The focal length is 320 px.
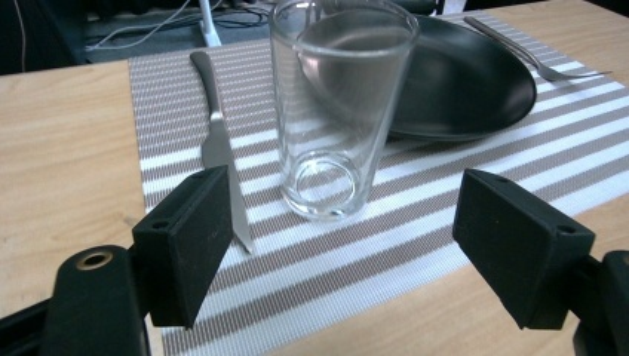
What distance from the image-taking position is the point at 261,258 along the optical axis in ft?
0.590

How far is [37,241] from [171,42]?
1651 mm

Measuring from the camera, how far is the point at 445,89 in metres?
0.291

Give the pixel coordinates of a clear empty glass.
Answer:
(341, 111)

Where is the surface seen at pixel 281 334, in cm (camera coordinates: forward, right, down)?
(15.4, -1.6, 7.5)

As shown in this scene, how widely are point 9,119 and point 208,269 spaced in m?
0.276

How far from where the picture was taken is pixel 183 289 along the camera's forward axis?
0.070m

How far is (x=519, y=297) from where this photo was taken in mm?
76

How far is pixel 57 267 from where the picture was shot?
0.172 meters

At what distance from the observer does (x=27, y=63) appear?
3.683 ft

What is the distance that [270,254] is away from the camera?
18.2 cm

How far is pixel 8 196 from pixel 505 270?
0.882 ft

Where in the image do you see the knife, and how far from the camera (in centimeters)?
[220, 140], 23.6 centimeters

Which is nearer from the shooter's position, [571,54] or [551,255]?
[551,255]

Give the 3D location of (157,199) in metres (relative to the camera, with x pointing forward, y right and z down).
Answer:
(0.204, -0.099, 0.013)

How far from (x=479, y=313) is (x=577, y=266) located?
0.114 metres

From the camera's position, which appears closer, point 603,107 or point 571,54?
point 603,107

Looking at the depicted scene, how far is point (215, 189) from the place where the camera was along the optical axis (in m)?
0.087

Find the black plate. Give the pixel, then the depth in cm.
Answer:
(460,82), 29.8 cm

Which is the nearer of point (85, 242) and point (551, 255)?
point (551, 255)
